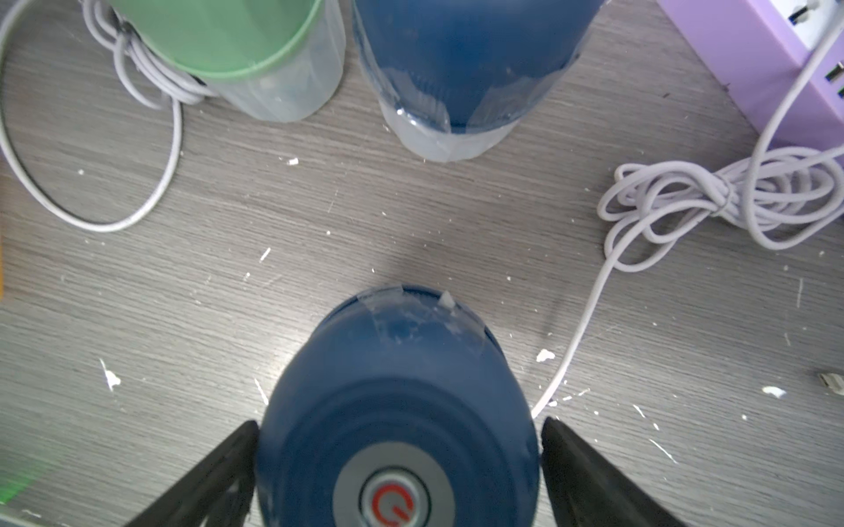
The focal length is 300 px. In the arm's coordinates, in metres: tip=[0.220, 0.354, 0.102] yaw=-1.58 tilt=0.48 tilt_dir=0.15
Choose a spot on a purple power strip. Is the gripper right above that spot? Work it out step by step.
Purple power strip: pixel (743, 37)
Spot straight below the gripper: (408, 434)
Gap right in the image ≈ 0.170 m
Gap up in the image ≈ 0.166 m
Image right, in the arm's axes = (cos(yaw), sin(yaw)) = (cos(-1.58), sin(-1.58)) = (-0.009, -1.000)
Image up, in the arm's axes = (-sin(yaw), cos(yaw)) = (1.000, -0.009)
Move = gap right × image right + gap up × image up = 0.170 × (-0.009, -1.000) + 0.166 × (1.000, -0.009) = (0.164, -0.171) m
Goal = tip + move = (0.220, 0.354) + (0.164, -0.171) = (0.384, 0.183) m
Distance to move = √(0.164² + (-0.171)²) = 0.237 m
Lined up (within 0.02 m)? 0.237 ≥ 0.02, so no
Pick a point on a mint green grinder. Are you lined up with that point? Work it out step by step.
Mint green grinder: pixel (265, 50)
Spot straight below the gripper: (408, 434)
Gap right in the image ≈ -0.058 m
Gap up in the image ≈ 0.128 m
Image right, in the arm's axes = (cos(yaw), sin(yaw)) = (cos(-1.58), sin(-1.58)) = (-0.009, -1.000)
Image up, in the arm's axes = (-sin(yaw), cos(yaw)) = (1.000, -0.009)
Move = gap right × image right + gap up × image up = -0.058 × (-0.009, -1.000) + 0.128 × (1.000, -0.009) = (0.129, 0.057) m
Goal = tip + move = (0.220, 0.354) + (0.129, 0.057) = (0.349, 0.411) m
Distance to move = √(0.129² + 0.057²) = 0.141 m
Lined up (within 0.02 m)? 0.141 ≥ 0.02, so no
